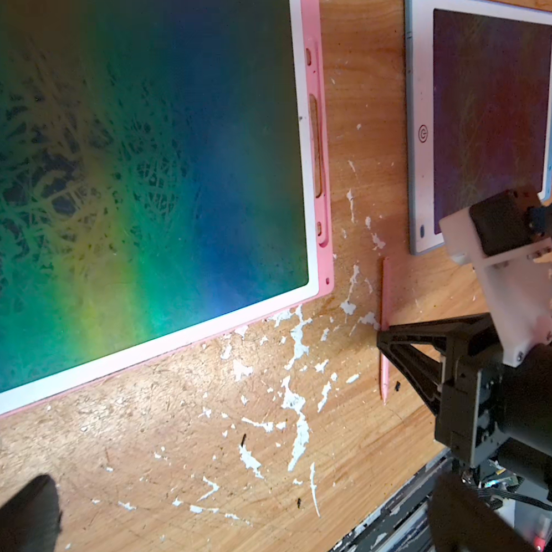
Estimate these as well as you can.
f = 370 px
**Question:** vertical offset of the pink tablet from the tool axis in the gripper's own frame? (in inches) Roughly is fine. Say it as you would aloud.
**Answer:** Up two inches

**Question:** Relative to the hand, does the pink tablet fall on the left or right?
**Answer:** Left

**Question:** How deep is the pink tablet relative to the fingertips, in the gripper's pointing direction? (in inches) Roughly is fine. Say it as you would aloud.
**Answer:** Four inches

